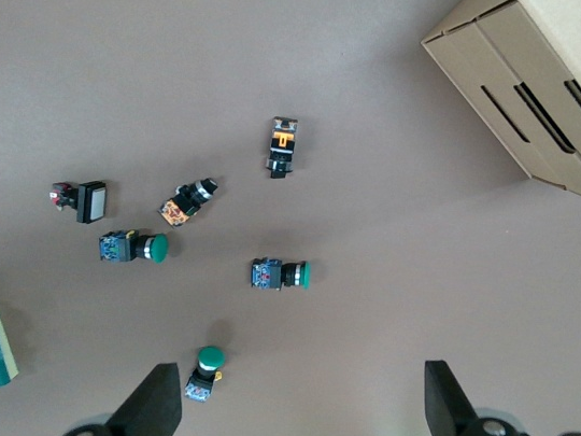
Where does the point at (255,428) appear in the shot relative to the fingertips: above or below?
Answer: below
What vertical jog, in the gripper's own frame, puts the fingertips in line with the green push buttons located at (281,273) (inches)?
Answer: 2.5 down
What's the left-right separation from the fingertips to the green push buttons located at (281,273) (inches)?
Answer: 2.1 to the left
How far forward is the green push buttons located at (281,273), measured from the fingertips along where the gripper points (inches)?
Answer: 15.8
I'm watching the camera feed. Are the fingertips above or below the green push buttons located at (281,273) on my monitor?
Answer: below
